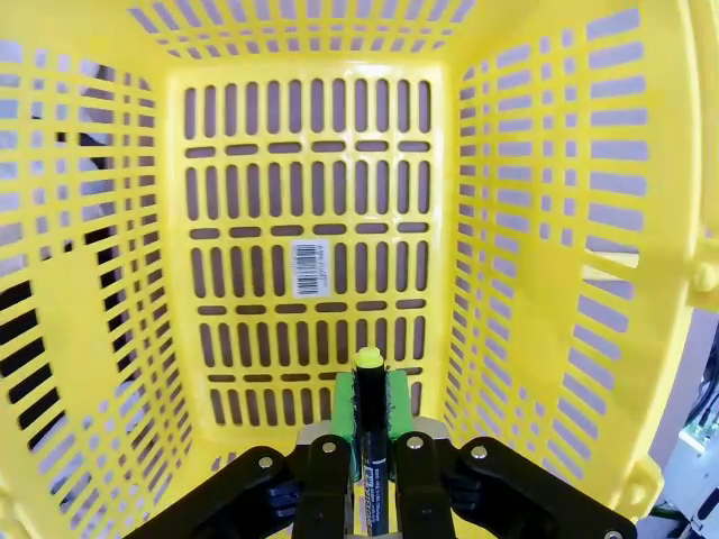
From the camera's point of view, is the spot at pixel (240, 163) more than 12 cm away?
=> yes
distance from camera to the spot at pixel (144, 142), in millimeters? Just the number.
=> 211
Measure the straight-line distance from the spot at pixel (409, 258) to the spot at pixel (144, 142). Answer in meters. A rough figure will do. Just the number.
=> 0.19
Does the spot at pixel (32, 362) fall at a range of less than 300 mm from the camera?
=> yes
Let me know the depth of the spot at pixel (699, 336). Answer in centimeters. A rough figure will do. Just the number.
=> 34
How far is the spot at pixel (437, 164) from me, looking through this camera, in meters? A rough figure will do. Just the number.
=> 0.26
